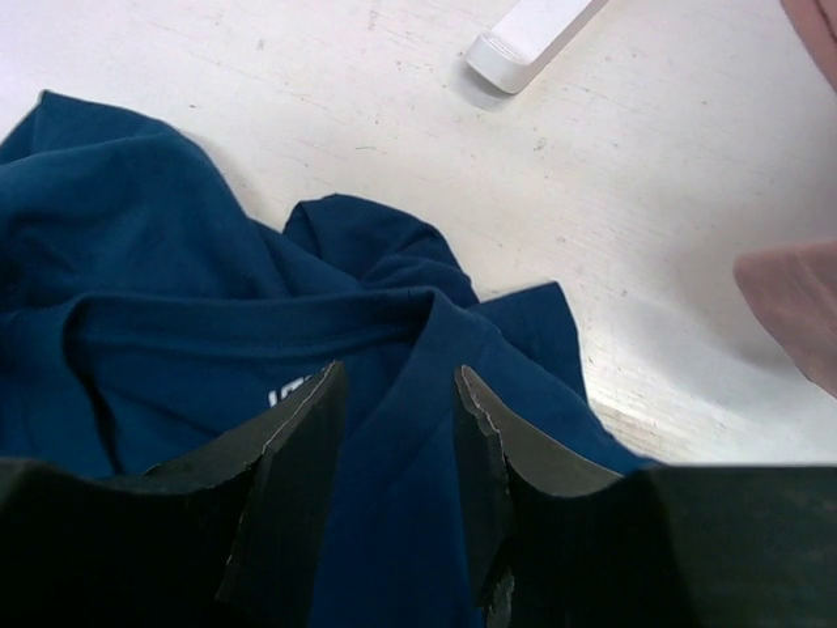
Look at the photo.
<question>Which is nearer the fingertip pads, the t-shirt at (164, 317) or the pink garment at (786, 281)? Answer in a sentence.</question>
<answer>Of the t-shirt and the pink garment at (786, 281), the one the claw is nearest to is the t-shirt.</answer>
